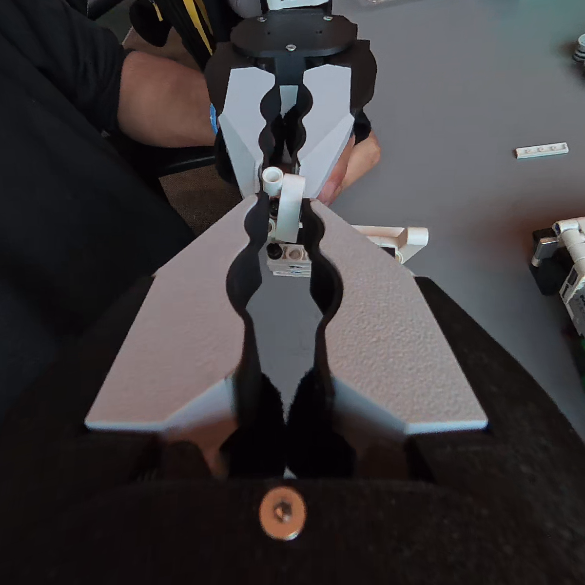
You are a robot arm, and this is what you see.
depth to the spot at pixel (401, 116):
33.0 centimetres
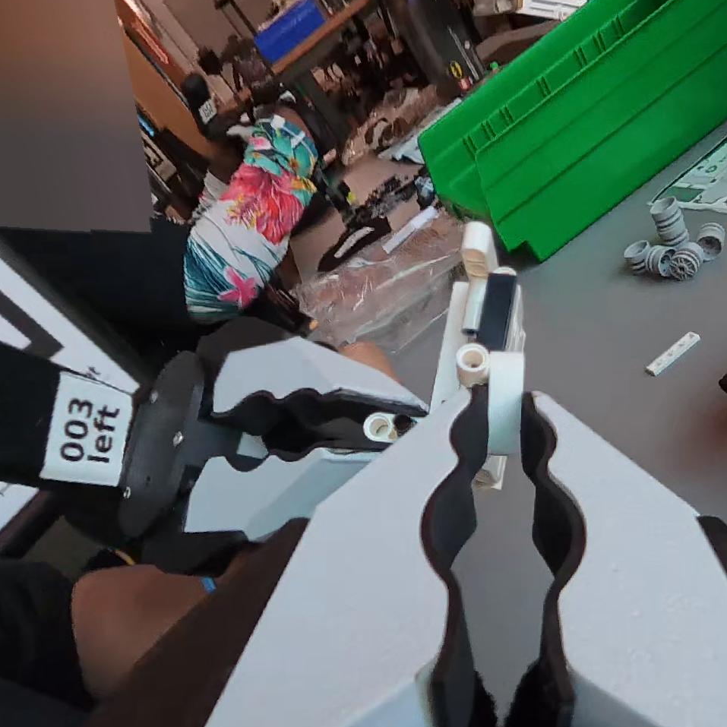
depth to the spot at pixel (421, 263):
54.2 centimetres
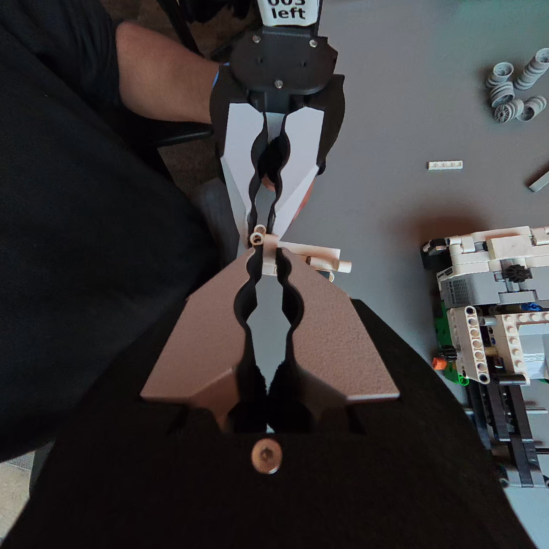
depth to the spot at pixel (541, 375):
19.1 centimetres
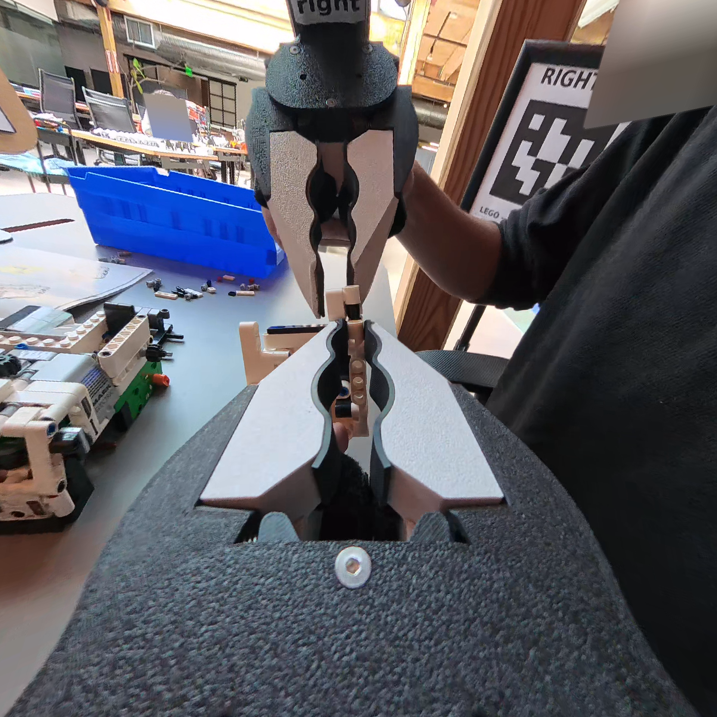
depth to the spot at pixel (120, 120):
313.5 centimetres
